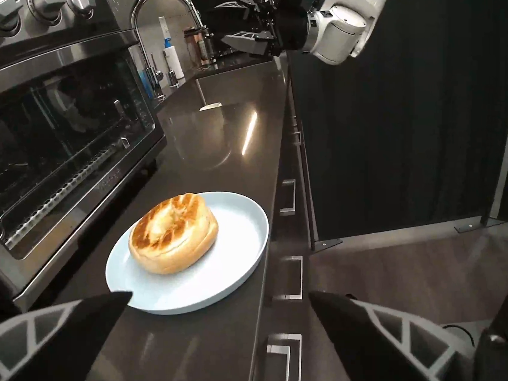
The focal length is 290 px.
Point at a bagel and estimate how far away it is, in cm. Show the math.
Location: (176, 231)
Edge pixels: (137, 261), (209, 209)
Size in pixels = √((209 - 137)² + (261 - 209)²) = 89 px
Real size ≈ 9.5 cm
Distance = focal length · real size / size in pixels = 290 · 9.5 / 89 = 31.0 cm
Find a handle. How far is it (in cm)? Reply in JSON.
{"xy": [299, 259], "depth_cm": 61.9}
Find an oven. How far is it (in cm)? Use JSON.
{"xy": [8, 134], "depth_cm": 26.6}
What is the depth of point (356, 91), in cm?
98.4
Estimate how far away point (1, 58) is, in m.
0.249
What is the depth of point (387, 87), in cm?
95.7
